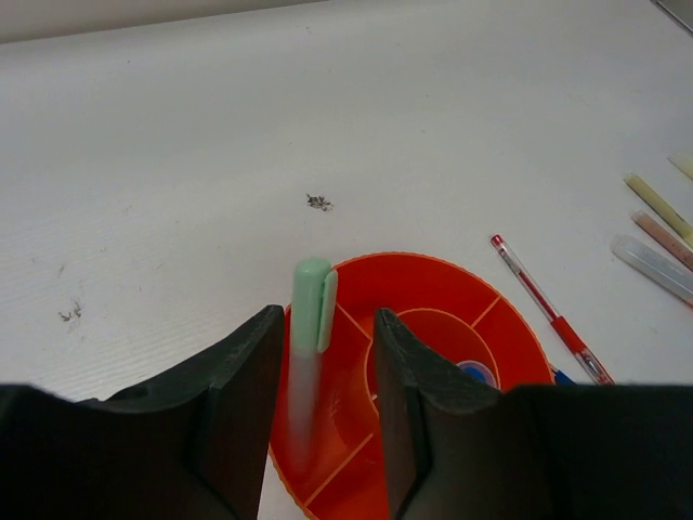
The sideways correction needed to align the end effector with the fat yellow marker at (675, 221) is 32.5 cm to the right.
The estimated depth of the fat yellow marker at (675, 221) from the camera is 40.3 cm.
